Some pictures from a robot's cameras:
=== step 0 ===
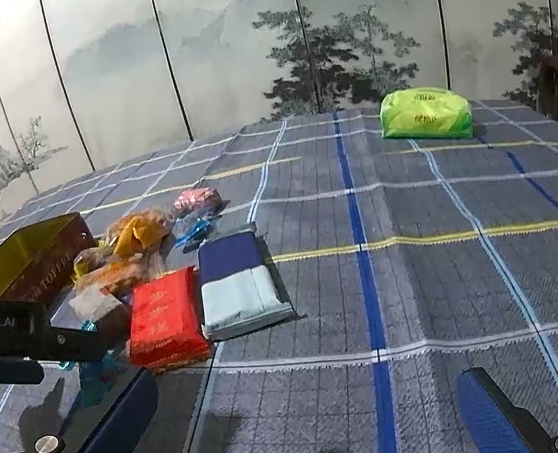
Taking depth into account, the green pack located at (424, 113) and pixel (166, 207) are 38.2 centimetres apart.
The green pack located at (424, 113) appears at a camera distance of 45.7 centimetres.
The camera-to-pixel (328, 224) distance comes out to 32.3 centimetres.
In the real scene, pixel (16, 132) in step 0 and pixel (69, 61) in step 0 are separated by 53.6 centimetres, point to point.
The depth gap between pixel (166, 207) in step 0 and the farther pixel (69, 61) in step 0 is 69.4 centimetres.
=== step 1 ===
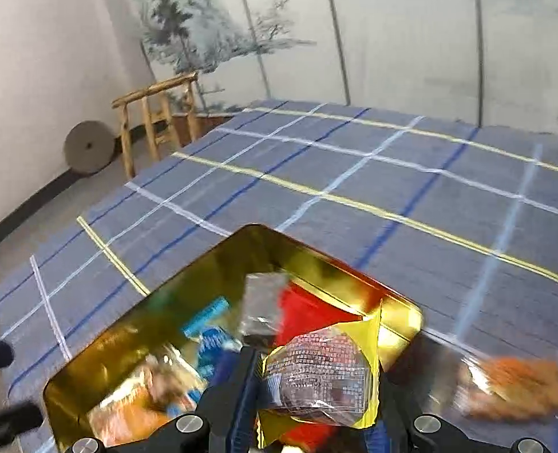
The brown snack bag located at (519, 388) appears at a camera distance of 16.0 centimetres.
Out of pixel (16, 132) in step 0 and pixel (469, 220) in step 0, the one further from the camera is pixel (16, 132) in step 0.
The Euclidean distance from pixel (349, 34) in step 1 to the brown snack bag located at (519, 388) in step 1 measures 119.2 centimetres.
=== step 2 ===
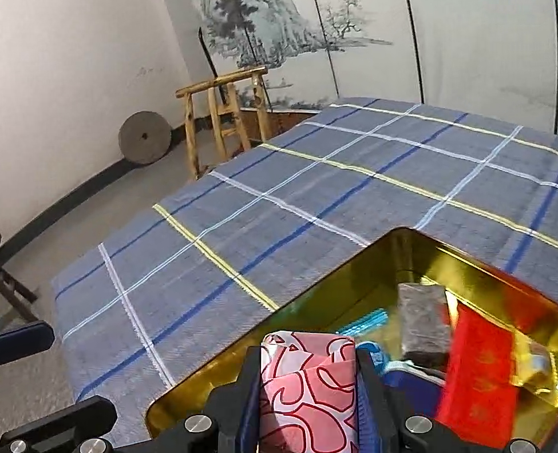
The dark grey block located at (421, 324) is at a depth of 21.0 centimetres.
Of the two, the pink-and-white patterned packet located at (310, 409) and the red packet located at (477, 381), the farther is the red packet.
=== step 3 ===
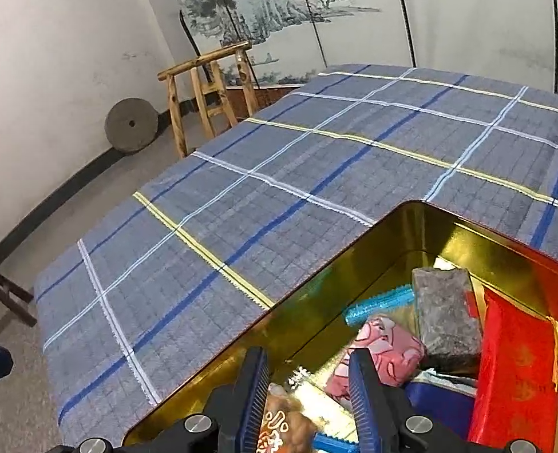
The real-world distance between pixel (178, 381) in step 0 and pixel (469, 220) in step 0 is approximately 26.8 centimetres.
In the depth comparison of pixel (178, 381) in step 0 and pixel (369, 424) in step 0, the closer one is pixel (369, 424) in step 0.
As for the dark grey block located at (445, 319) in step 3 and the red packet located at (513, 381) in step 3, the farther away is the dark grey block.
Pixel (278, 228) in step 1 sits 37.6 centimetres from the camera.
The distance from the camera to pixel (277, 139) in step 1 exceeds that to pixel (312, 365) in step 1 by 48.6 centimetres.
